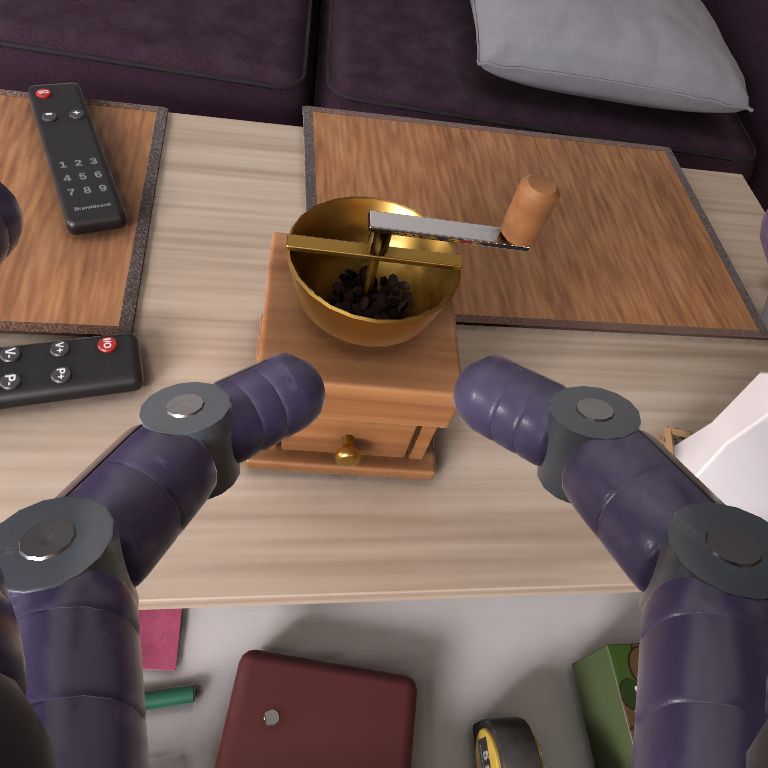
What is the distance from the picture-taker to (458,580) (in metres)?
0.423

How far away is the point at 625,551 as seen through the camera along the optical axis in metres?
0.121

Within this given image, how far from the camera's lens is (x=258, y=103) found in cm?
91.8

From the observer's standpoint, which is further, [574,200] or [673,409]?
[574,200]

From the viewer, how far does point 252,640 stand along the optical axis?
22.88 inches

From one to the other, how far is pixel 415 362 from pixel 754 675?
30.7 cm

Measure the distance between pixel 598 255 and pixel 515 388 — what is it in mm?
527

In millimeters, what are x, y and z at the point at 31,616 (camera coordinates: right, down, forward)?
(-52, 34, 96)

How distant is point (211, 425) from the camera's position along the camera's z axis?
137mm

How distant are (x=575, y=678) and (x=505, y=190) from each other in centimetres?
47.4

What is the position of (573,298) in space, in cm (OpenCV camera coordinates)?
(17.0, -7.7, 59.1)

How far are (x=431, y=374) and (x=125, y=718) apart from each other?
30.9 centimetres

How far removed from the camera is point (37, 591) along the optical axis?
0.332 feet

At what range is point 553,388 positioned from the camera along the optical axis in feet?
0.491

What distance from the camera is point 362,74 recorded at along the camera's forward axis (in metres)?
0.942

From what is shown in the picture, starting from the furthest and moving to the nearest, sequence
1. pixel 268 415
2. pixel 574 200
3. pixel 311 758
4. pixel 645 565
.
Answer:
1. pixel 574 200
2. pixel 311 758
3. pixel 268 415
4. pixel 645 565

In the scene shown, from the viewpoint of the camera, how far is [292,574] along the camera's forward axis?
1.333 ft

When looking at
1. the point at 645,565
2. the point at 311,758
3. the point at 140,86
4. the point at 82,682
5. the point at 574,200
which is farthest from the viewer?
the point at 140,86

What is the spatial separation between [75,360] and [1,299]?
90mm

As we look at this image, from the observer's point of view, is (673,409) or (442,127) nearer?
(673,409)

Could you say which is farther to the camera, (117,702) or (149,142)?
(149,142)

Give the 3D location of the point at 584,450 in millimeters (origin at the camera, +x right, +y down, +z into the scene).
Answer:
(41, 14, 135)

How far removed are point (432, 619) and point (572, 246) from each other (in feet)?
1.242
